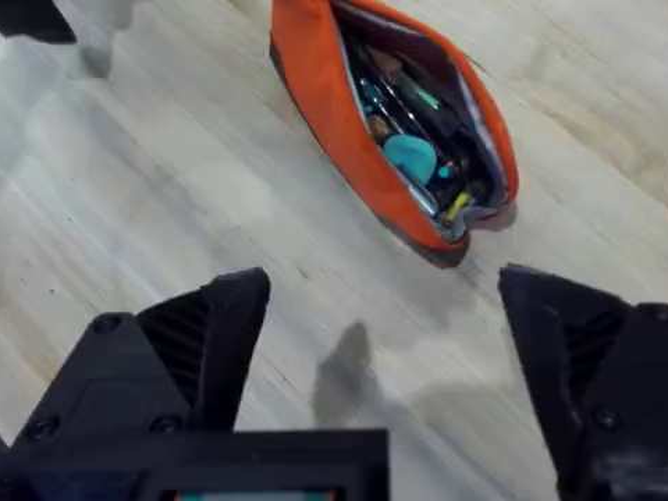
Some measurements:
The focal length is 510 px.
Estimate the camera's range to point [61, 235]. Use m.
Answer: Approximately 0.422 metres
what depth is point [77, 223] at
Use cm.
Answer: Approximately 42.2 centimetres
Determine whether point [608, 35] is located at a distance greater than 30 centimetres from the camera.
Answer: Yes
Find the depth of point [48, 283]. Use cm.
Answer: Approximately 41.7 centimetres
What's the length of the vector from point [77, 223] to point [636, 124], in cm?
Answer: Approximately 43.6 centimetres
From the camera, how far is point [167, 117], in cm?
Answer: Approximately 42.6 centimetres
